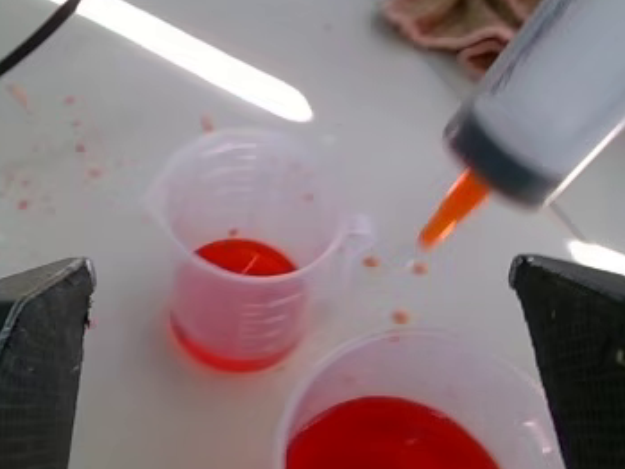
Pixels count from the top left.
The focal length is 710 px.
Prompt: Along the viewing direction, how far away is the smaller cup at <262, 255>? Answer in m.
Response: 0.329 m

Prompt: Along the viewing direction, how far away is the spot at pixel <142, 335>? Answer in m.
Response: 0.324 m

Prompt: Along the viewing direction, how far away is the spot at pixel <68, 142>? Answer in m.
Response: 0.381 m

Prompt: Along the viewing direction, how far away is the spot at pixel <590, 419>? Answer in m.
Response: 0.084 m

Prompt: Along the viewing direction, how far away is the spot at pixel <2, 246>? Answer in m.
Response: 0.336 m

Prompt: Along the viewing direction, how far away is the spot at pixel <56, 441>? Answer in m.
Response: 0.081 m

